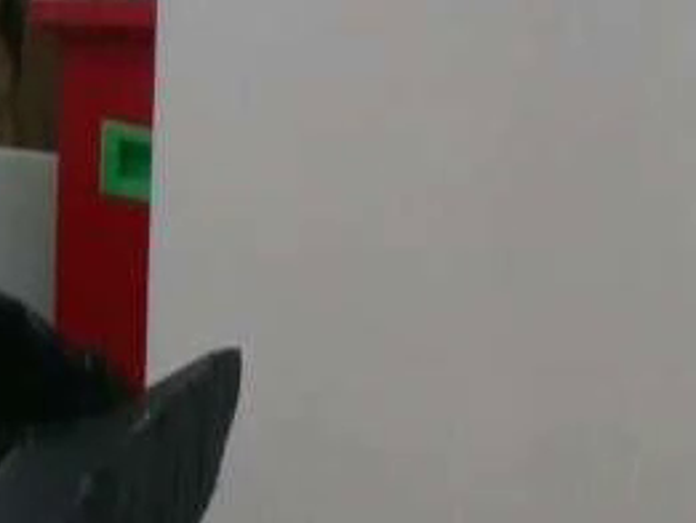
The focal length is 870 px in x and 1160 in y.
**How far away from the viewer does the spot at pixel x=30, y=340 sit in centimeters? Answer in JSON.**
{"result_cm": 53.2}

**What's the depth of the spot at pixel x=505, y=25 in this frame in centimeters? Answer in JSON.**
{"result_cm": 41.2}

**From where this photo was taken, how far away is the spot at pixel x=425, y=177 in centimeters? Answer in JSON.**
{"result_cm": 43.0}

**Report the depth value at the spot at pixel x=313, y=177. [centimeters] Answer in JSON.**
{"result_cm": 45.2}

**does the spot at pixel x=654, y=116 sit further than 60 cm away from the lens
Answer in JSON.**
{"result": false}

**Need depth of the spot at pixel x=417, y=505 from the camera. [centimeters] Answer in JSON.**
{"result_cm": 44.3}

